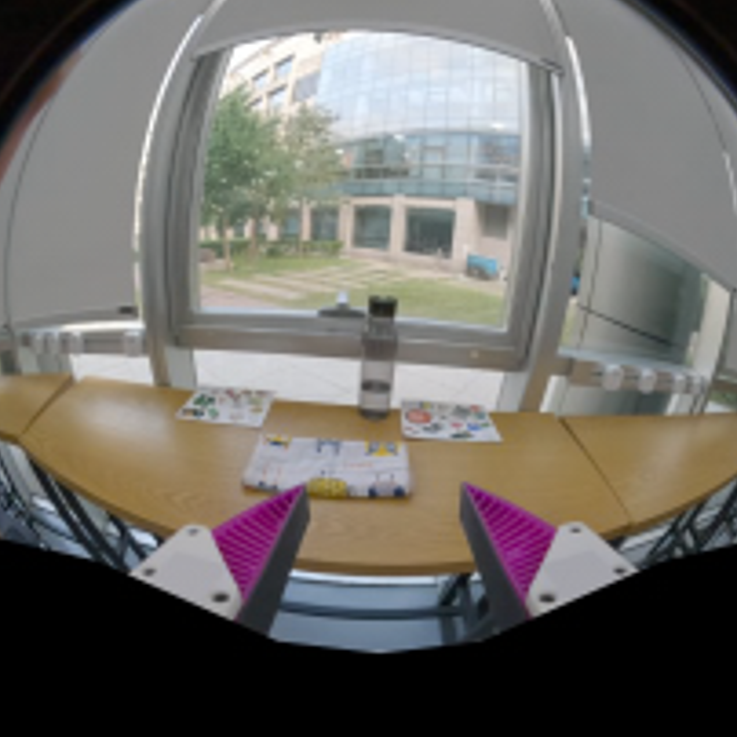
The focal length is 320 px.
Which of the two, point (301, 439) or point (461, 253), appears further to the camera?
point (461, 253)

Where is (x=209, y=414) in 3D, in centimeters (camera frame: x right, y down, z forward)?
(-34.8, 10.0, 63.5)

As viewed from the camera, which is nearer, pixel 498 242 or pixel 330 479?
pixel 330 479

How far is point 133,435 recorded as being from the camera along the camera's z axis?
1.710 feet

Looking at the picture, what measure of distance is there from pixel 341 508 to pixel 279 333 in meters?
0.430

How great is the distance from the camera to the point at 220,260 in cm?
71.6

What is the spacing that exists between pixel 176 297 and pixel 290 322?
0.314m

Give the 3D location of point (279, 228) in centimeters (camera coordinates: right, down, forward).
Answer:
(-21.4, -33.0, 68.3)

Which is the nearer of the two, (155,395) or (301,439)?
(301,439)

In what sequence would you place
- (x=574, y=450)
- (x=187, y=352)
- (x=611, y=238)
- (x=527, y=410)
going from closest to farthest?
1. (x=574, y=450)
2. (x=527, y=410)
3. (x=187, y=352)
4. (x=611, y=238)

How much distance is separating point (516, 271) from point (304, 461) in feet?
2.024

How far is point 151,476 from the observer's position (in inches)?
17.21

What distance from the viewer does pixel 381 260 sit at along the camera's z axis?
2.332 ft

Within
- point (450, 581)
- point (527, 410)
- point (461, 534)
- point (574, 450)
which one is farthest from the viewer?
point (450, 581)

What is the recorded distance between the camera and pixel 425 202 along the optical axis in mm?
646

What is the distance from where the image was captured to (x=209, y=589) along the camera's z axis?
6.4 centimetres

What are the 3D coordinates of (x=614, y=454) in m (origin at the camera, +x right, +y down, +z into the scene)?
(0.567, 0.203, 0.552)

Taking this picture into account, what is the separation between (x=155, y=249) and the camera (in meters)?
0.589

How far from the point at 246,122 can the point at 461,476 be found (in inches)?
36.04

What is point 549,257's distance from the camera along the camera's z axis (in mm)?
596

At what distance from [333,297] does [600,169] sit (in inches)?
29.09

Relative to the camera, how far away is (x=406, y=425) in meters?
0.660

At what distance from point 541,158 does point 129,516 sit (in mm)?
1086
